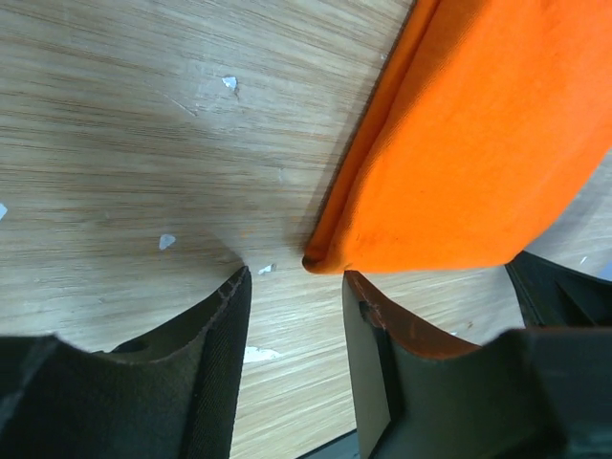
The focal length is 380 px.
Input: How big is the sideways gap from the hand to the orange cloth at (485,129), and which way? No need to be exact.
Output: 86 mm right
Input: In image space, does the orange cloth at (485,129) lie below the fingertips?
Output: no
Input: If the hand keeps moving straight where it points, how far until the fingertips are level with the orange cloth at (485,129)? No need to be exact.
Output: 64 mm
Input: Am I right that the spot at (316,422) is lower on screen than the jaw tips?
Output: yes
